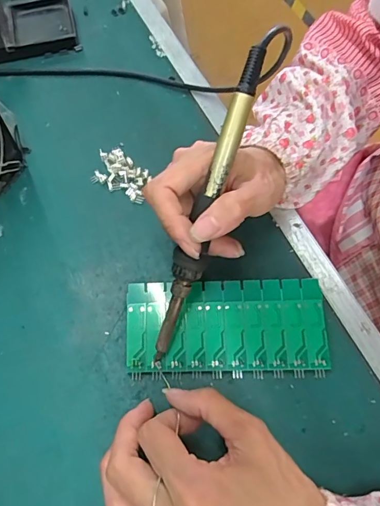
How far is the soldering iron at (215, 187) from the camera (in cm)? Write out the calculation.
Edges: (282, 24), (154, 361)
Actual span across the view ~ 22.2 cm
Apparent span = sqrt((282 - 154)**2 + (361 - 24)**2) = 360 px
Focal length ~ 420 px
Depth = focal length * actual span / apparent span = 420 * 22.2 / 360 = 25.9 cm
